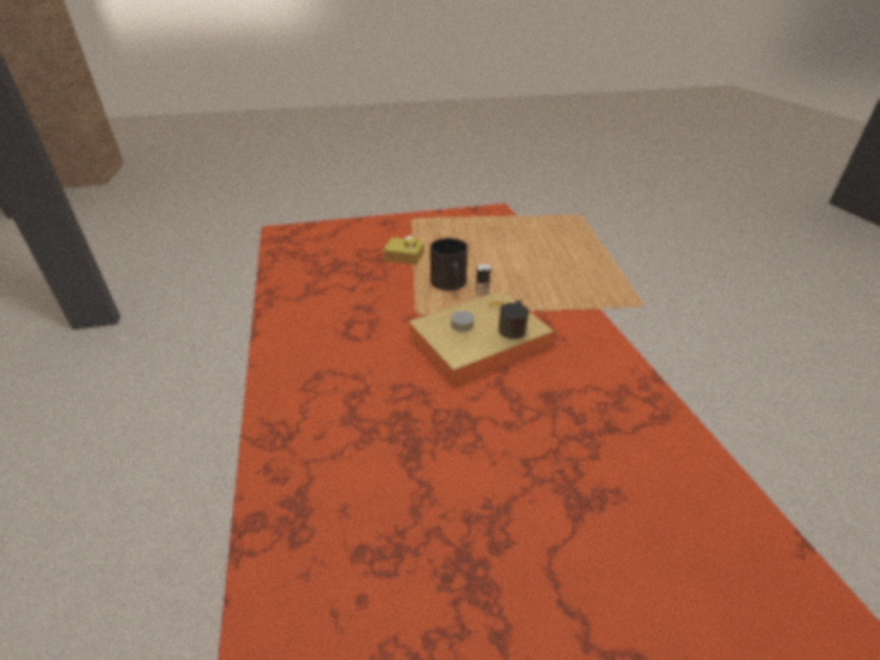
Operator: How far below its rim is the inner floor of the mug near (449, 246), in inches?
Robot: 3 inches
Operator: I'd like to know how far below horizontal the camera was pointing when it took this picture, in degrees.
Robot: 36 degrees
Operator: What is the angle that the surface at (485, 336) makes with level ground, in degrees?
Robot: 0 degrees
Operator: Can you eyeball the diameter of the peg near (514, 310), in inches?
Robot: 2 inches
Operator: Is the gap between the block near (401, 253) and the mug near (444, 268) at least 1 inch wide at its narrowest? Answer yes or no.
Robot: yes
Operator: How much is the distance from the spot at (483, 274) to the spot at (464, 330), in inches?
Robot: 6 inches
